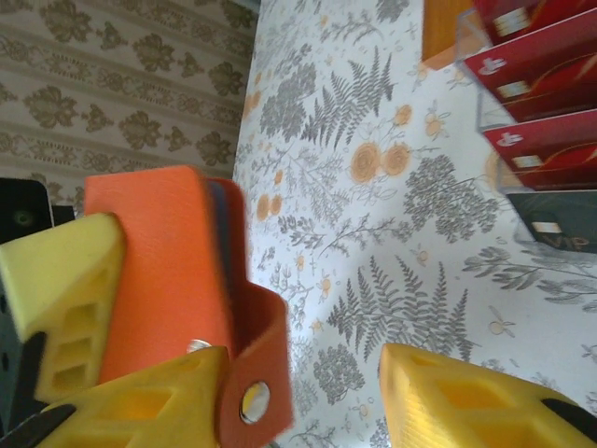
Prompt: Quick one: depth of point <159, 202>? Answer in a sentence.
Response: I'd estimate 0.096 m.

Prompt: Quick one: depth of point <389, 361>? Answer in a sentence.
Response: I'd estimate 0.084 m.

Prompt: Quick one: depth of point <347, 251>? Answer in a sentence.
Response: I'd estimate 0.359 m.

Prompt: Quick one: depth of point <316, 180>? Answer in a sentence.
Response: I'd estimate 0.422 m.

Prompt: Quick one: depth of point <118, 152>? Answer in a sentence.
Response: I'd estimate 0.633 m.

